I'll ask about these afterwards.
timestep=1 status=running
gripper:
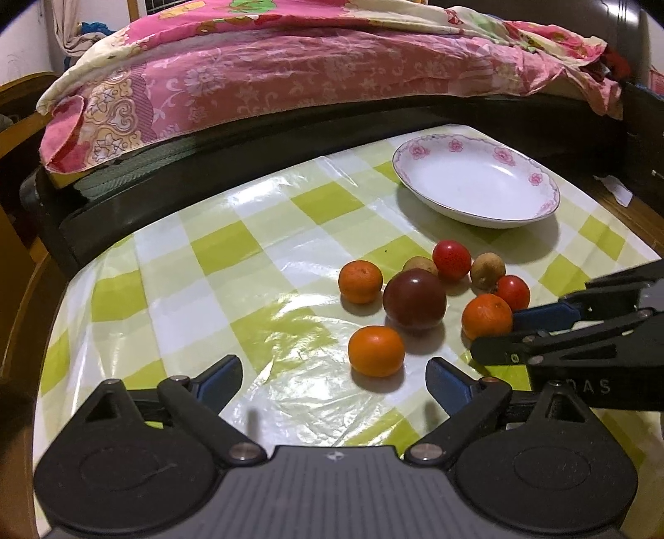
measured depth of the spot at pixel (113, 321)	208mm
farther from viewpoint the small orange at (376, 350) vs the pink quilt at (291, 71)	The pink quilt
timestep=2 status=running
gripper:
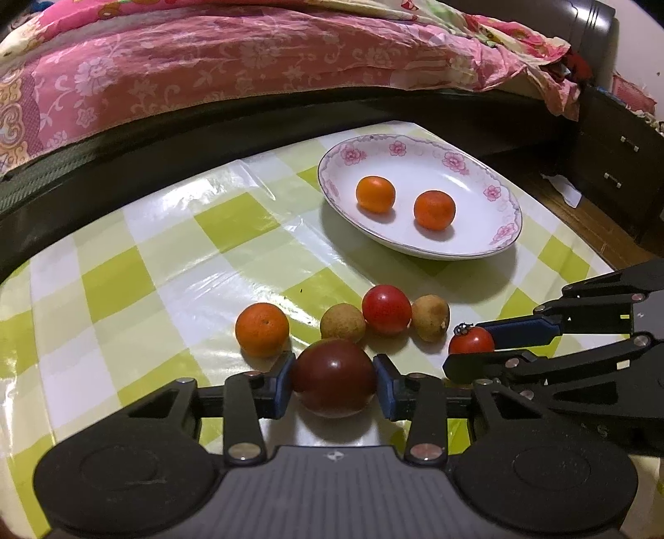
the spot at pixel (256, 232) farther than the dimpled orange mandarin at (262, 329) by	78mm
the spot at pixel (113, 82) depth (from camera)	172mm
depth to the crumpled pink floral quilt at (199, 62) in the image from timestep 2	210mm
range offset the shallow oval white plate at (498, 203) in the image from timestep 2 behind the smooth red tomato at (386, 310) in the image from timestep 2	84mm
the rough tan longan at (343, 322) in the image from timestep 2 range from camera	170mm
